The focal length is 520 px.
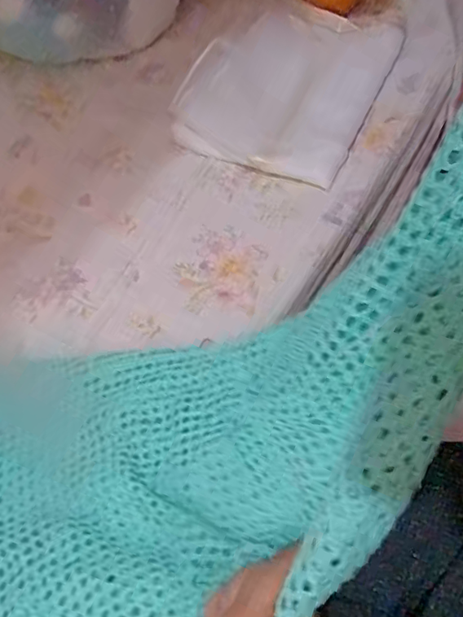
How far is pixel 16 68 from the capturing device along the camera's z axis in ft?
2.763

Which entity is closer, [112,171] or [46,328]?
[46,328]

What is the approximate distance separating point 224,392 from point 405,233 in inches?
10.09

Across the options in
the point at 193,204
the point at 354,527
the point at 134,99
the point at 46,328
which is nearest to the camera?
the point at 354,527

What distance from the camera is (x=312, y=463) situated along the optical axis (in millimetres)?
364

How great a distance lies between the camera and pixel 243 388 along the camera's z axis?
0.476 meters

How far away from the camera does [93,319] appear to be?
611mm

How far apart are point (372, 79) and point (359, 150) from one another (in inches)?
6.02

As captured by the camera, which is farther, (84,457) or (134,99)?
(134,99)

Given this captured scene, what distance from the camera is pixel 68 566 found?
441 millimetres

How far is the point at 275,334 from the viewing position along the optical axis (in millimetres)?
483

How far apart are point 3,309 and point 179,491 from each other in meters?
0.326

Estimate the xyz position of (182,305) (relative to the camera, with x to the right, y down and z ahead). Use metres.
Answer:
(-0.052, -0.004, 0.607)

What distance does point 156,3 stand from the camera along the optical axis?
2.762 ft

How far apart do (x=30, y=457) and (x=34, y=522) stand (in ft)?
0.222

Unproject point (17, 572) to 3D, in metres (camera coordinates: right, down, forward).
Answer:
(-0.174, 0.218, 0.454)

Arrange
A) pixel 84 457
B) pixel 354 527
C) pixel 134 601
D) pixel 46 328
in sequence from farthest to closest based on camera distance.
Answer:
pixel 46 328 → pixel 84 457 → pixel 134 601 → pixel 354 527

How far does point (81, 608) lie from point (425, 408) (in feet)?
1.038

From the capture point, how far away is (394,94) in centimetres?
71.8

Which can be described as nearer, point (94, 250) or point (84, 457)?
point (84, 457)

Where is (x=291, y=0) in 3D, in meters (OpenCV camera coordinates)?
(0.099, -0.493, 0.814)

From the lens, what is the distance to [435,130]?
2.217 ft

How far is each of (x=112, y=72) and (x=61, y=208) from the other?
291 millimetres
